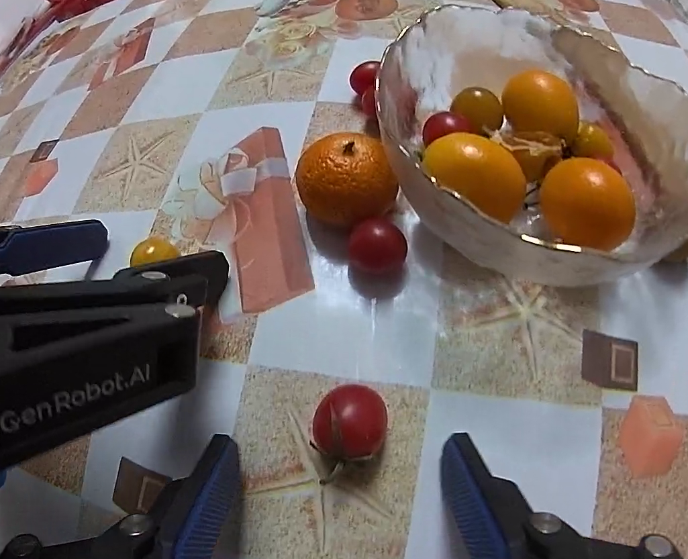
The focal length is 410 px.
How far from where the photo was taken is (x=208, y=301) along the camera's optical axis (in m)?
0.152

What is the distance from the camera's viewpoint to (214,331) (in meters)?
0.147

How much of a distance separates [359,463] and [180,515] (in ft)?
0.207

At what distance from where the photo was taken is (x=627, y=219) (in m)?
0.116

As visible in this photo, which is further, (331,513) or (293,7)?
(293,7)

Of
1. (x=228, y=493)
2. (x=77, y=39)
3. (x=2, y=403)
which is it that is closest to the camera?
(x=2, y=403)

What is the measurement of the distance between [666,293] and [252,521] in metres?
0.180

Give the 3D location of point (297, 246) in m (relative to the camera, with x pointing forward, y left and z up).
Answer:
(0.158, 0.018, 0.013)

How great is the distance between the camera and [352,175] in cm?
13.7

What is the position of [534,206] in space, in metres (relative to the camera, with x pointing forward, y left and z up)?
(0.142, -0.071, 0.029)

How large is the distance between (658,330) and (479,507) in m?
0.108

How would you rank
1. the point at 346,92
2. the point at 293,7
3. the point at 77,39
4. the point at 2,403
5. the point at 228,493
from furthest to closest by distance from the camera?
the point at 77,39
the point at 293,7
the point at 346,92
the point at 228,493
the point at 2,403

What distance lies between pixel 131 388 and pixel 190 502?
2.9cm

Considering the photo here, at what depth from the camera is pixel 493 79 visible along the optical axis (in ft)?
0.532

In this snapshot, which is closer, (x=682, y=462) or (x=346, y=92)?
(x=682, y=462)

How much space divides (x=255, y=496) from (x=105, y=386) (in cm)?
7.2

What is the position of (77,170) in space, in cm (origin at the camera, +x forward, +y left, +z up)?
(20.7, 15.9, 7.2)

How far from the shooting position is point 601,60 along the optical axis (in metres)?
0.138

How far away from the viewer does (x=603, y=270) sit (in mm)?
98

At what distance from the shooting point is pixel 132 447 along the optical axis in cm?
13.1

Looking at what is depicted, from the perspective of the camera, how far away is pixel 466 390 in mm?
127

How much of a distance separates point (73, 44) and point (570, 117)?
1.490 ft
